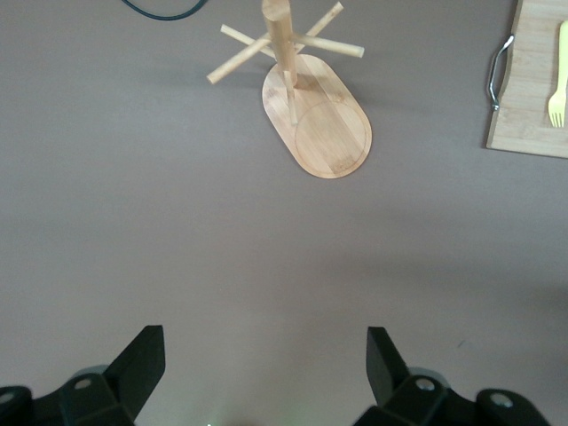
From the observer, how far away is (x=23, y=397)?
0.097m

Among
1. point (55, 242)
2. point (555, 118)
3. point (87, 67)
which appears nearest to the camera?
point (555, 118)

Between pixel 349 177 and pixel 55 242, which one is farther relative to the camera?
pixel 55 242

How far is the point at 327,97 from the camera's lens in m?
0.574

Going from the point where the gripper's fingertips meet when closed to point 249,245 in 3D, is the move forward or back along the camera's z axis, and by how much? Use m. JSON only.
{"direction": "forward", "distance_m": 0.464}

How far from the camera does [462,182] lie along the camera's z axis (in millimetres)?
593

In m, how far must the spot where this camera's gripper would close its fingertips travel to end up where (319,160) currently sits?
0.460

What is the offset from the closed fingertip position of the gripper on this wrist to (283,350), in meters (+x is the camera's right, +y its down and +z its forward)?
(0.004, 0.194, 0.494)

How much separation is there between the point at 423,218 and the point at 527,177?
188mm

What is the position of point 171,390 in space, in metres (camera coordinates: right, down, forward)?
(-0.230, 0.349, 0.683)

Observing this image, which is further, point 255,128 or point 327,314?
point 327,314

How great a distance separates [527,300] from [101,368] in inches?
32.51

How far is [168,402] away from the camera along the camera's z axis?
68.8cm

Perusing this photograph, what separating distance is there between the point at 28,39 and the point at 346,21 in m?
0.543

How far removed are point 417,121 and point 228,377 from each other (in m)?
0.592

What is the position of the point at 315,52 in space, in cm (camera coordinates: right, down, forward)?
(4.8, -27.3, 57.0)

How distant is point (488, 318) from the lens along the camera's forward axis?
629 mm

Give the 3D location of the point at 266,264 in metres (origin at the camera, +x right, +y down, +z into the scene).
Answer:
(-0.037, 0.087, 0.632)

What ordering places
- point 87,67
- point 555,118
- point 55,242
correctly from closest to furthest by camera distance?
point 555,118
point 87,67
point 55,242

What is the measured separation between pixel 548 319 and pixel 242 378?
58.3 cm

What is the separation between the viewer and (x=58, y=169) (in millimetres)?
623

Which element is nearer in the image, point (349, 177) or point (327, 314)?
point (349, 177)

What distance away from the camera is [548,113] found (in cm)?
55.2

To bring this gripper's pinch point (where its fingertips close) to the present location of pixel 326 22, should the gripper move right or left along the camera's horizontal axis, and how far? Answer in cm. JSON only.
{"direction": "right", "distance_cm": 5.8}

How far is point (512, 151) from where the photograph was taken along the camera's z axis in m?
0.577

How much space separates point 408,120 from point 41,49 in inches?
25.35

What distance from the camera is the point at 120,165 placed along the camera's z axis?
61.6 cm
